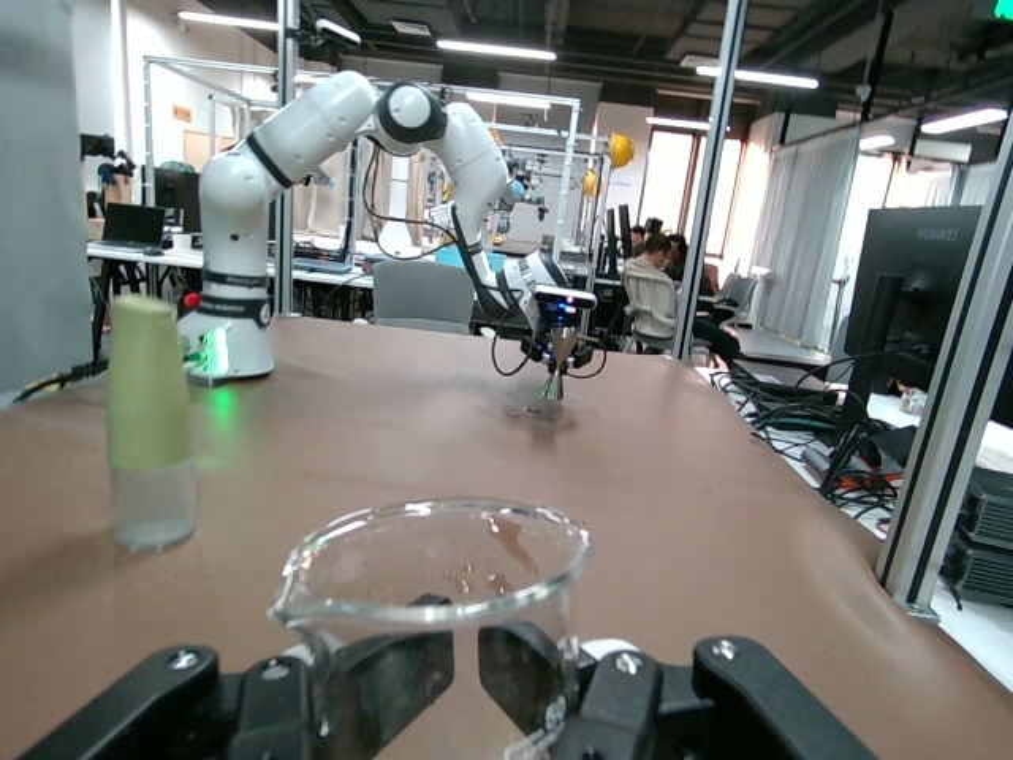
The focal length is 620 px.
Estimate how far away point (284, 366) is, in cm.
126.4
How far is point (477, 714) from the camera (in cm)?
9.7
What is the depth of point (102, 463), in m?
0.748
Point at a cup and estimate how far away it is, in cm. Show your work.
Pixel: (428, 608)
Opposite edges: (296, 630), (570, 630)
Apparent size = 570 - 296 = 274 px
True size ≈ 4.6 cm
Distance from the camera = focal length * true size / apparent size = 620 * 4.6 / 274 = 10.4 cm
